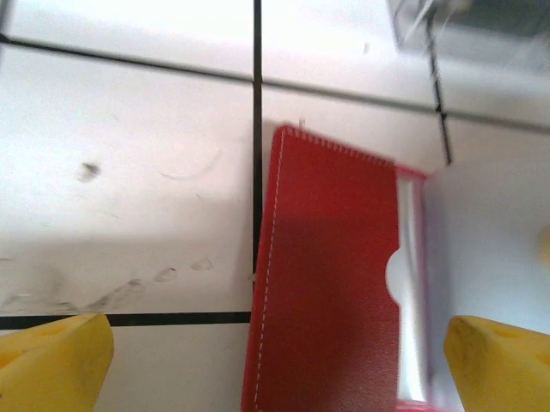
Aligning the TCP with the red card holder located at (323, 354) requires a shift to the right.
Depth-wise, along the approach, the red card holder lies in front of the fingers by 0.012 m.
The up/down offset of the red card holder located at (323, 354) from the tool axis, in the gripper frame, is 0.024 m down.
